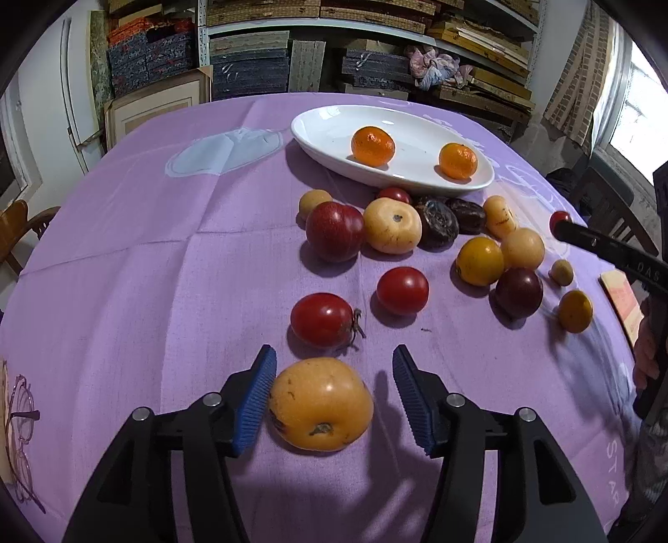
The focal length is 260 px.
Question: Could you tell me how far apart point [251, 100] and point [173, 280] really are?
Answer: 54.5 centimetres

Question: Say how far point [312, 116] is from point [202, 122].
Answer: 25.2 centimetres

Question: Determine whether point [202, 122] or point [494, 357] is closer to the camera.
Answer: point [494, 357]

